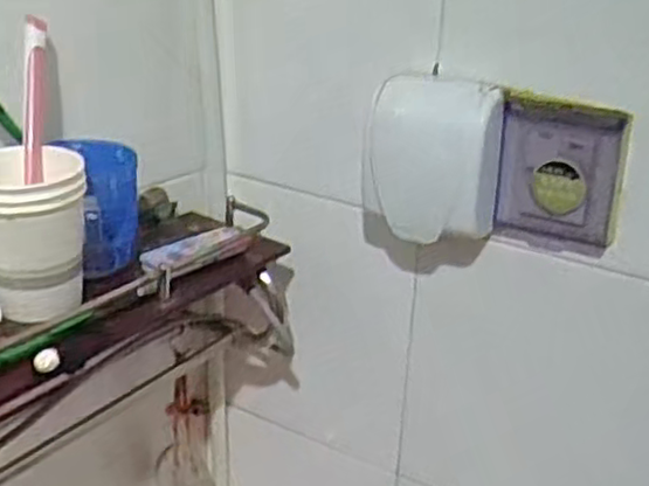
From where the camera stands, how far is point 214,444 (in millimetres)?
873

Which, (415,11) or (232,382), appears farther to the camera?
(232,382)

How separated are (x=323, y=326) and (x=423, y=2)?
0.307 m

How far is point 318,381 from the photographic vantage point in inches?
30.66

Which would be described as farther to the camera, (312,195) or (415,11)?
(312,195)

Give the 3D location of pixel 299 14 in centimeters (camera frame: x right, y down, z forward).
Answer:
(-2.0, -19.1, 68.4)

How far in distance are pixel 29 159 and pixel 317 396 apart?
367 mm

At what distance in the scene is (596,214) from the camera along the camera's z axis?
559mm

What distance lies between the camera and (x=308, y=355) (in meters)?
0.776

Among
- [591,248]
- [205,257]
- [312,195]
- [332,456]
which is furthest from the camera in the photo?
[332,456]

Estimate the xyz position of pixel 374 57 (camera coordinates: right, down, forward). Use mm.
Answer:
(40, -148, 651)

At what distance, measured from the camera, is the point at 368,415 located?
29.93 inches

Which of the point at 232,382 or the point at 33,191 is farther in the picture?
the point at 232,382

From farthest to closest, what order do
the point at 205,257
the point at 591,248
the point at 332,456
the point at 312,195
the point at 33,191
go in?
1. the point at 332,456
2. the point at 312,195
3. the point at 205,257
4. the point at 591,248
5. the point at 33,191

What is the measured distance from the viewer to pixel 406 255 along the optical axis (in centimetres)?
66.7

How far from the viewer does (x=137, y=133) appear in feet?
2.368

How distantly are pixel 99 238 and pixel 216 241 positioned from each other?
10.1 centimetres

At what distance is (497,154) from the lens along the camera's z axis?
587 mm

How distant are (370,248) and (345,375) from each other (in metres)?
0.139

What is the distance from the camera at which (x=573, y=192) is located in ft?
1.842

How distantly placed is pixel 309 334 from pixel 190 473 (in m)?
0.174

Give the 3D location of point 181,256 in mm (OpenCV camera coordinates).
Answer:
(-108, 10, 625)

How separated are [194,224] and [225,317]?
0.097 m
